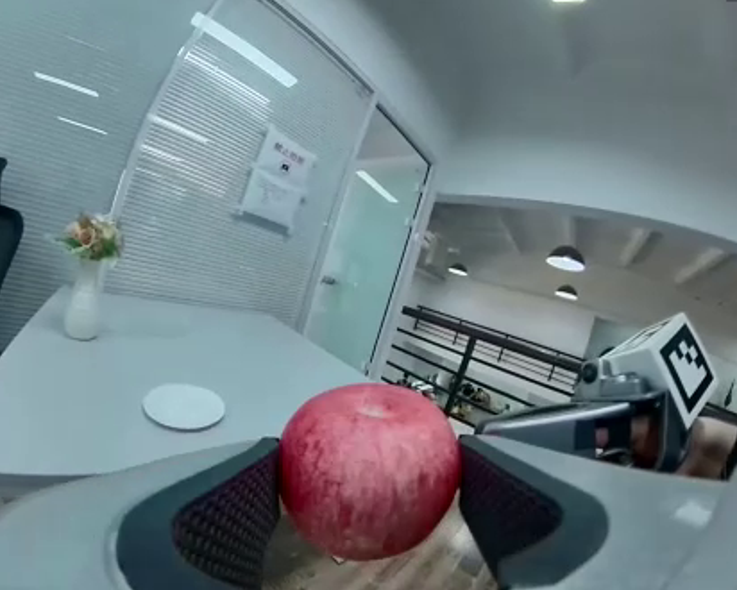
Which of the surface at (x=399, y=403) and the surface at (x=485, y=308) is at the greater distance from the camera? surface at (x=485, y=308)
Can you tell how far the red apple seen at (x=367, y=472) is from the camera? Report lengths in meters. 0.069
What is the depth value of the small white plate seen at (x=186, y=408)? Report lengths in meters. 0.432
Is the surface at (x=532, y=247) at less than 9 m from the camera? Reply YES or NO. YES
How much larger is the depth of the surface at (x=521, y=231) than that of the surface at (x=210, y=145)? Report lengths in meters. 4.199
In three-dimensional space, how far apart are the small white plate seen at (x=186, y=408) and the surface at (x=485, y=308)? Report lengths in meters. 6.348
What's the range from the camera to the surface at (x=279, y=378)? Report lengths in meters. 0.729
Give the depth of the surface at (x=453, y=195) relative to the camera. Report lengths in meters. 2.428
